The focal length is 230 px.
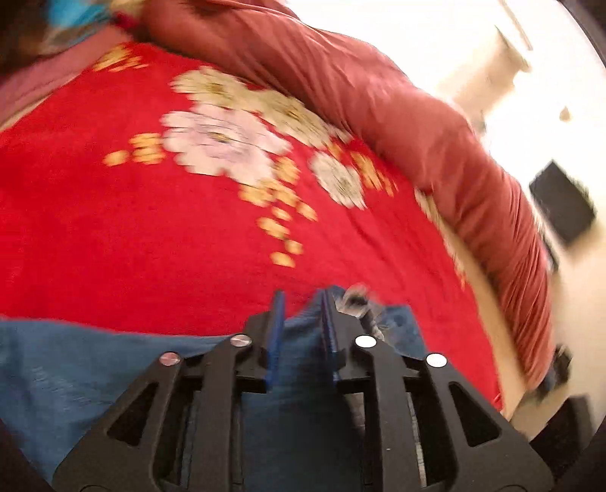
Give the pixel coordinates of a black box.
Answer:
[560,208]

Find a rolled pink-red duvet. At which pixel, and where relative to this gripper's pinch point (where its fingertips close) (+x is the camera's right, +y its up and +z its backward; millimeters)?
(416, 125), offset (290, 331, -356)

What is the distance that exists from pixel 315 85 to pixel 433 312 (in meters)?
0.480

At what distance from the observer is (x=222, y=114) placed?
0.278 meters

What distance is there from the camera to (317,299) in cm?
18.9

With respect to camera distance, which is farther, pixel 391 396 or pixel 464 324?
pixel 464 324

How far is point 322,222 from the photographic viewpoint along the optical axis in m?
0.266

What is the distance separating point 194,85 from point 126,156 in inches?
8.37

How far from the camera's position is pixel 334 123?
1.527 ft

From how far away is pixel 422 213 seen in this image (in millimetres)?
488

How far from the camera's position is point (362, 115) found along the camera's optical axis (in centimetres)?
45.4

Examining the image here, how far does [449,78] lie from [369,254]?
3.057m

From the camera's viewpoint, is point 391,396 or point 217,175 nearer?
point 391,396

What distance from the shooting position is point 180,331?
0.123m

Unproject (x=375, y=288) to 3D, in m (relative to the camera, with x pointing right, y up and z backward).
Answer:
(0.084, -0.053, -0.255)

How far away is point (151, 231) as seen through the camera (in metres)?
0.147

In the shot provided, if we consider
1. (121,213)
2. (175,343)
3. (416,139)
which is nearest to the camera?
(175,343)

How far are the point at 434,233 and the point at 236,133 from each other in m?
0.443

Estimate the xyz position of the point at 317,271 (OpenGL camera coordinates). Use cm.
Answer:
(1.4, -2.8, -21.6)
